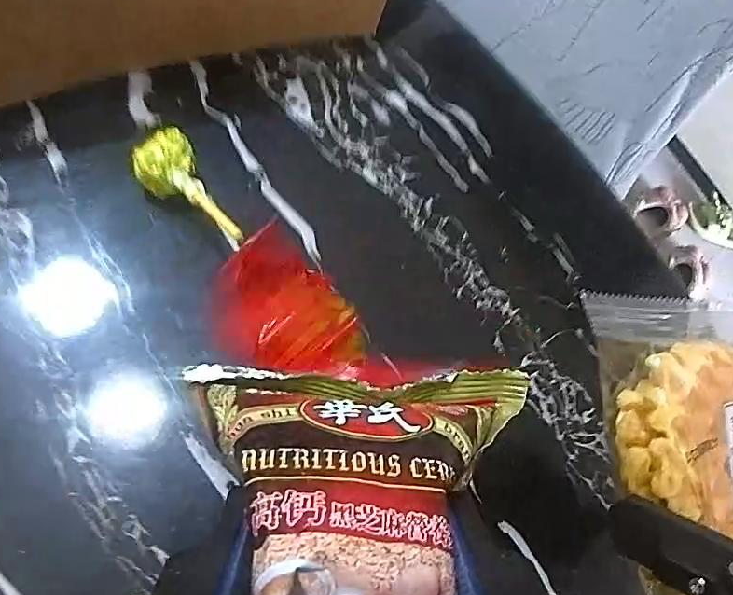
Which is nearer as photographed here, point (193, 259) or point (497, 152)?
point (193, 259)

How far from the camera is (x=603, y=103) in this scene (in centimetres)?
55.7

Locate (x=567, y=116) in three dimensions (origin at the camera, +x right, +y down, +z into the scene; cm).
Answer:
(22.0, -20.2, 58.2)

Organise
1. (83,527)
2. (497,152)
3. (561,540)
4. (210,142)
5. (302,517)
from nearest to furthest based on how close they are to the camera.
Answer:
(302,517) < (83,527) < (561,540) < (210,142) < (497,152)

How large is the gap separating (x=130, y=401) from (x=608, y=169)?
0.551 meters

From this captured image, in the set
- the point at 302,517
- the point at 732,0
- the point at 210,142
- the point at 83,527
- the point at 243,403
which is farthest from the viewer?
the point at 732,0

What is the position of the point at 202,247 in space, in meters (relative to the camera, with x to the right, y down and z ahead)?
(-0.068, -0.022, 0.234)

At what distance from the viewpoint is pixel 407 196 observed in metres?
0.271

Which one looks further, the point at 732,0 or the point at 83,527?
the point at 732,0

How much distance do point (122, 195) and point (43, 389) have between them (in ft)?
0.301

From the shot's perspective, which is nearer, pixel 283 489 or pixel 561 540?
pixel 283 489

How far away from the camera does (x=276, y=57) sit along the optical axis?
0.949 ft

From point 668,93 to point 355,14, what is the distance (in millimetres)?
397

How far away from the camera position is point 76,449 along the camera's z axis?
0.189m

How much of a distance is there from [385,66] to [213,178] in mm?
124

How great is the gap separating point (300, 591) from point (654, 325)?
0.141 meters

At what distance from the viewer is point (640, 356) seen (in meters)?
0.162

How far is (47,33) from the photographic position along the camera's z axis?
211mm

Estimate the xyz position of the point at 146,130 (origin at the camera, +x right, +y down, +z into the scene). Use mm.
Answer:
(-103, -82, 252)

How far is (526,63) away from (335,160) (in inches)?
16.53

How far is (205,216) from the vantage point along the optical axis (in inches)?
9.46

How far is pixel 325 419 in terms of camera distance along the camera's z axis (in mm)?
115

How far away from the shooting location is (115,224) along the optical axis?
0.751 ft
